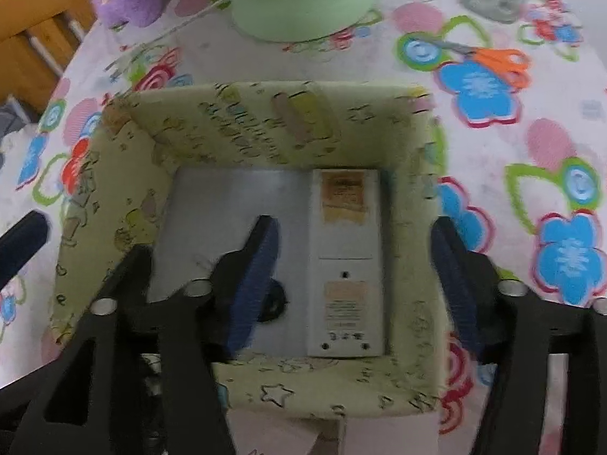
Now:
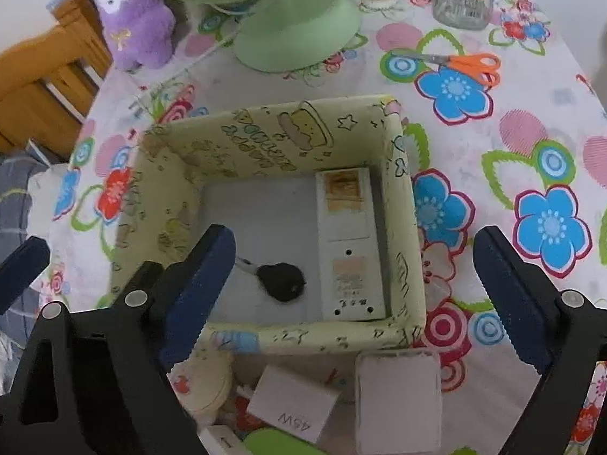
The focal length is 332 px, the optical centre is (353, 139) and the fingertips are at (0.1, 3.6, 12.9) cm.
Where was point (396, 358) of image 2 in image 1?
[396, 416]
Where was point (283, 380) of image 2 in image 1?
[256, 418]
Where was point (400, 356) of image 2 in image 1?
[401, 416]
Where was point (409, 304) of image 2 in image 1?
[428, 368]
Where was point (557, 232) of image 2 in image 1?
[577, 264]
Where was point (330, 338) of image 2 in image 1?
[325, 402]
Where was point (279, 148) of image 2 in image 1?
[270, 136]
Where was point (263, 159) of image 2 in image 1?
[249, 147]
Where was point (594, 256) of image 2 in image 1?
out of view
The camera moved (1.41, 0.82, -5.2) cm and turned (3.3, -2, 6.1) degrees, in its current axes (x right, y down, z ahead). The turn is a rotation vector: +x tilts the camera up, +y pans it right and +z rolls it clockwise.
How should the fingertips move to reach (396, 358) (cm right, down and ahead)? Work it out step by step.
Same point in image 1: (396, 416)
Lens distortion: too large to triangulate
Estimated depth ≈ 18.7 cm
Right of the camera ≈ 2.9 cm
Down from the camera ≈ 14.8 cm
Offset = (right, down, depth) − fingertips = (2.9, 14.8, 18.7) − (0.1, 3.6, 12.9) = (2.8, 11.2, 5.8) cm
Between the fingers? no
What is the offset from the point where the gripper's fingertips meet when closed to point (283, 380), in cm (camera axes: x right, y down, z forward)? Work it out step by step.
Same point in image 1: (256, 418)
Lens distortion: too large to triangulate
Estimated depth ≈ 18.6 cm
Right of the camera ≈ -5.0 cm
Down from the camera ≈ 17.0 cm
Offset = (right, down, depth) − fingertips = (-5.0, 17.0, 18.6) − (0.1, 3.6, 12.9) = (-5.1, 13.4, 5.7) cm
Between the fingers? no
